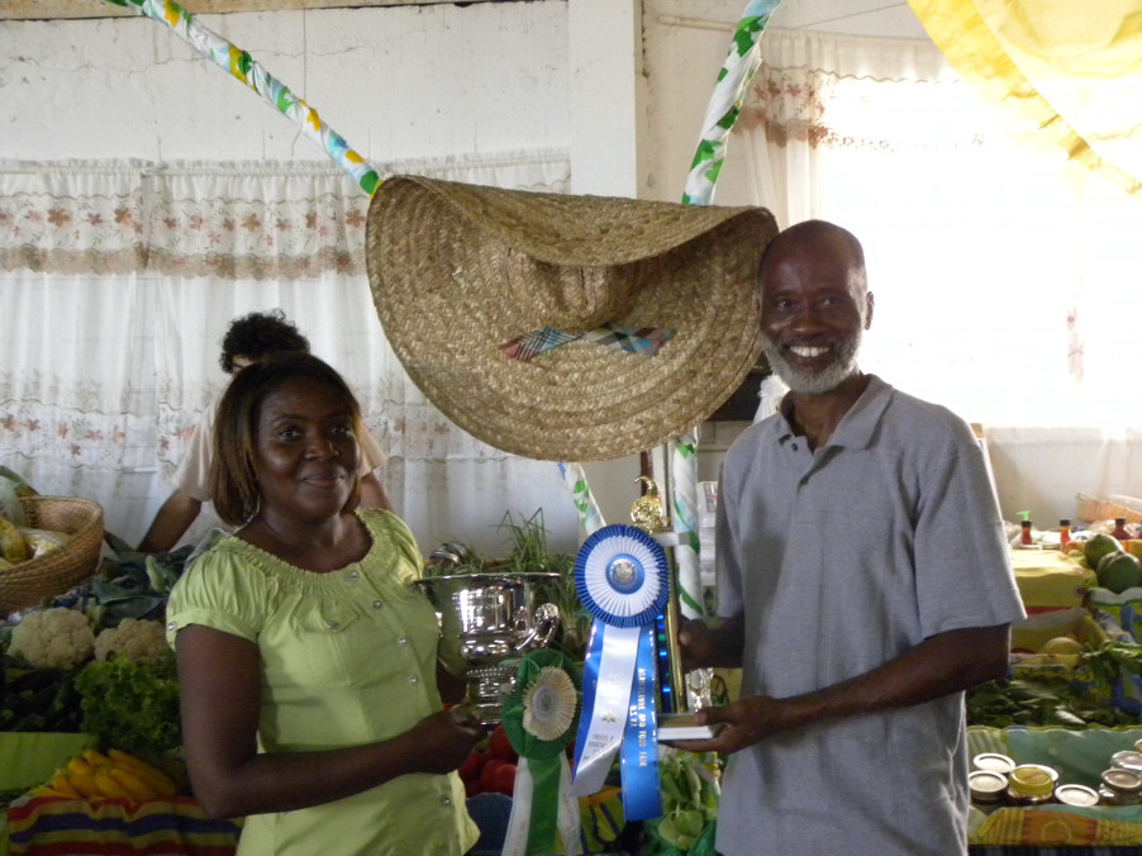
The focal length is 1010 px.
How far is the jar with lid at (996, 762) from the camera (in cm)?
210.0
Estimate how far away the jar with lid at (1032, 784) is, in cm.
195.8
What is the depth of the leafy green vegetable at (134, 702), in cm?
216.8
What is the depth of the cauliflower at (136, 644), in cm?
249.2
